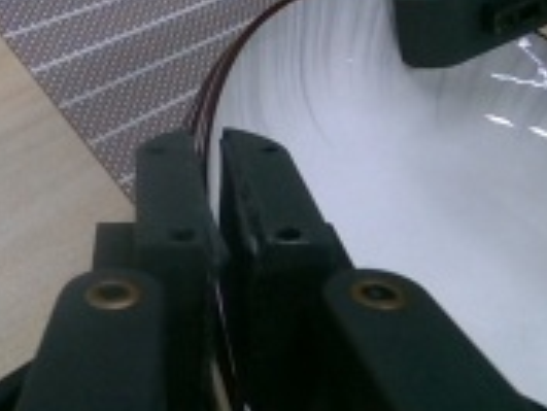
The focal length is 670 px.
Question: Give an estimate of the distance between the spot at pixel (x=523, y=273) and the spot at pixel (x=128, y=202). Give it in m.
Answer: about 0.117 m

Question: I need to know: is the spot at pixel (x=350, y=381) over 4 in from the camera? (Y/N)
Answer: N

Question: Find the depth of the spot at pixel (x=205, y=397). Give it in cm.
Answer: about 8.4 cm

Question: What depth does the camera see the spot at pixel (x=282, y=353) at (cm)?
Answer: about 8.2 cm

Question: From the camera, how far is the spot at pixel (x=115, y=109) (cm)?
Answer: about 17.5 cm

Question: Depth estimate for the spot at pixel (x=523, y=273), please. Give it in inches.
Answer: about 8.3 in

